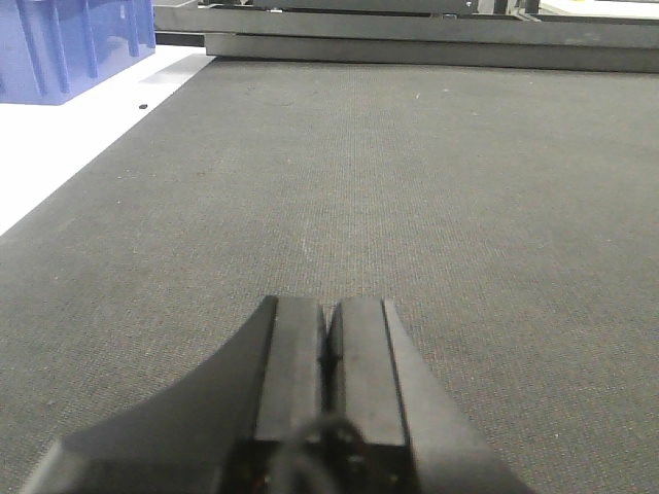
distance camera to the blue bin at <62, 47>: 30 inches.
the surface at <473, 77> or the surface at <327, 124> farther away: The surface at <473, 77>.
depth at the surface at <510, 351>: 11 inches.
range to the surface at <405, 96>: 30 inches.
